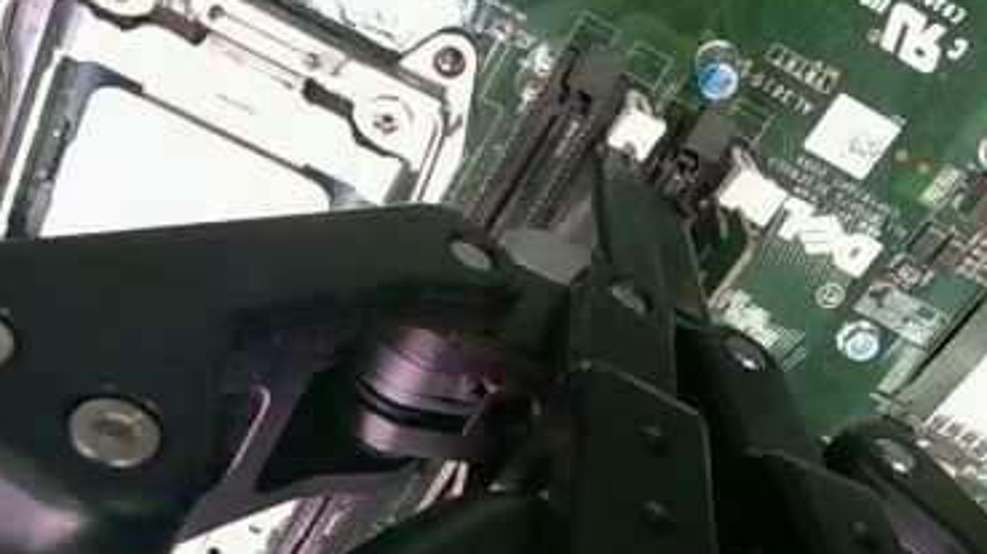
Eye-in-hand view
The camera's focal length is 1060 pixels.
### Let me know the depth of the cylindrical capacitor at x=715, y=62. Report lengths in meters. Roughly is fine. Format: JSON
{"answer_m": 0.17}

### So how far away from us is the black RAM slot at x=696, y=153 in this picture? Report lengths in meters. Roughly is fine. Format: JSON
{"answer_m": 0.16}

